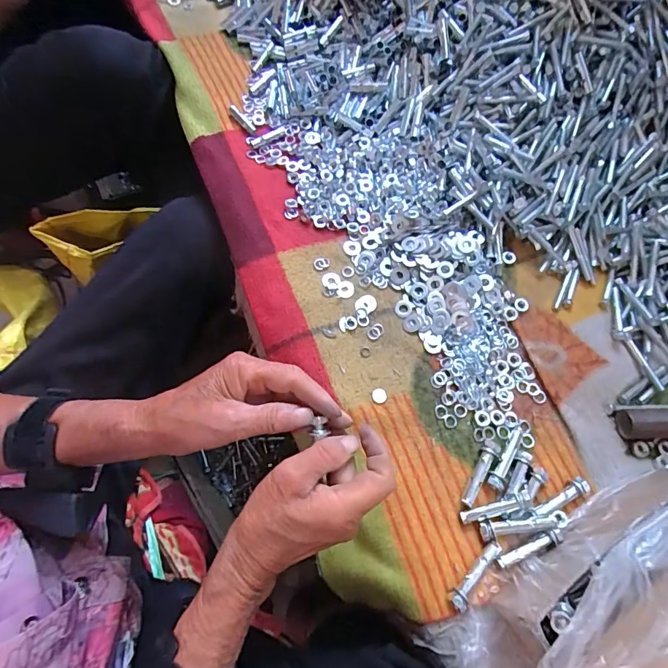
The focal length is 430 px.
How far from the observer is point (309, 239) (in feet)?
1.442

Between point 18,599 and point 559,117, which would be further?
point 559,117

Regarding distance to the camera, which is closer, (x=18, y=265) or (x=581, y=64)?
(x=581, y=64)

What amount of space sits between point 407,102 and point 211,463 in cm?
62.2

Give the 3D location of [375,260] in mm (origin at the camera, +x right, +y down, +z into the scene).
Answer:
(42, -75, 433)

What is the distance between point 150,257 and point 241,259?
0.337 feet

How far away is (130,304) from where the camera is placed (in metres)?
0.440

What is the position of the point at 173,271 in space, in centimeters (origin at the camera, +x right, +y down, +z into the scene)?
(-16.8, -6.6, 44.3)

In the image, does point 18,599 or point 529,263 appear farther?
point 529,263

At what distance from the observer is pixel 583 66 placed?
44.6cm

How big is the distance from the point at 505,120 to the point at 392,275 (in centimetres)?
20.9

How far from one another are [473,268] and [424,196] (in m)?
0.091

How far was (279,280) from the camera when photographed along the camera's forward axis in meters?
0.422

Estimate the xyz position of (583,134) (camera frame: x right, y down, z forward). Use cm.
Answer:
(26.9, -21.6, 45.4)

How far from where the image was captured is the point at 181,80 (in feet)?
1.634

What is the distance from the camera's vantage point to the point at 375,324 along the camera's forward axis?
412 mm

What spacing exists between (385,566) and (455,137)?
421 millimetres

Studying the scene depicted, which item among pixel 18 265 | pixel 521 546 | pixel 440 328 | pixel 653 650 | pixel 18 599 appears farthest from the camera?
pixel 18 265

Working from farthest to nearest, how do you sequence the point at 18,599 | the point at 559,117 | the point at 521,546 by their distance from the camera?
the point at 559,117 > the point at 521,546 > the point at 18,599

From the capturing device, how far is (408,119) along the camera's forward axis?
18.33 inches

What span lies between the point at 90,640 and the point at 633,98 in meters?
0.707

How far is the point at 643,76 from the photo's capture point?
1.475ft

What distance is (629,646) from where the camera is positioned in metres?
0.226
